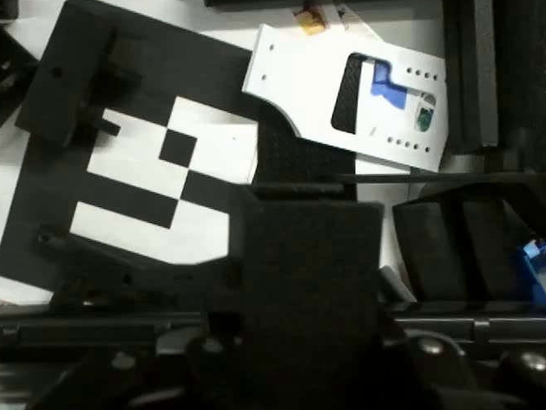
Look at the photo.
> Quick check: how far is point <459, 311> from point <402, 64>? (in millimetres)
158 mm
> Quick check: how far is point <120, 205> from point <523, 256>? (in millimetres)
257 mm
> Quick check: how far is point <74, 7> from point <105, 341>? (in millimetres)
197 mm
> Is it more than 200 mm from the camera to point <459, 311>? (Y/N)
Y
> Find which of point <402, 64> and point <74, 7> lies farther from the camera.
point <402, 64>
> What distance is point <275, 58> from the camera at? (in millimetres)
373 mm
> Tell me the distance from the viewpoint to point <105, 341>. (in millimetres)
350 mm
